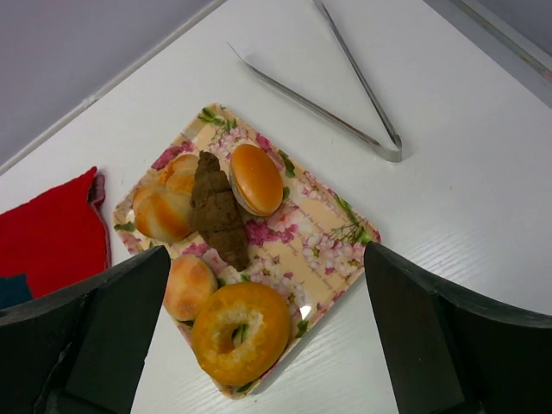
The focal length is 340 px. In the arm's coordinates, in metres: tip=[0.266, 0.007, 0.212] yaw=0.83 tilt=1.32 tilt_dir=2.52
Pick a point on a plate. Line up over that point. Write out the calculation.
Plate: at (305, 247)
Spot straight below the gripper: (357, 307)
Error right in the image ≈ -0.045 m
Error up in the image ≈ 0.061 m
Image right, in the arm's axes = (cos(yaw), sin(yaw)) = (cos(0.83), sin(0.83)) = (0.675, 0.738)
Image up, in the arm's axes = (-sin(yaw), cos(yaw)) = (-0.738, 0.675)
Move = error right × image right + error up × image up = -0.045 × (0.675, 0.738) + 0.061 × (-0.738, 0.675) = (-0.075, 0.008) m
New position = tip + move = (0.266, 0.007) + (-0.075, 0.008) = (0.191, 0.015) m
Distance to move = √((-0.075)² + 0.008²) = 0.075 m
Lined up before the move (within 0.02 m)? 0.075 ≥ 0.02, so no
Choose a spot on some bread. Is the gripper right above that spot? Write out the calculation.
Bread: at (192, 282)
Spot straight below the gripper: (357, 307)
Error right in the image ≈ -0.152 m
Error up in the image ≈ 0.029 m
Image right, in the arm's axes = (cos(yaw), sin(yaw)) = (cos(0.83), sin(0.83)) = (0.675, 0.738)
Image up, in the arm's axes = (-sin(yaw), cos(yaw)) = (-0.738, 0.675)
Move = error right × image right + error up × image up = -0.152 × (0.675, 0.738) + 0.029 × (-0.738, 0.675) = (-0.124, -0.093) m
New position = tip + move = (0.266, 0.007) + (-0.124, -0.093) = (0.142, -0.086) m
Distance to move = √((-0.124)² + (-0.093)²) = 0.155 m
Lined up (within 0.02 m)? 0.155 ≥ 0.02, so no
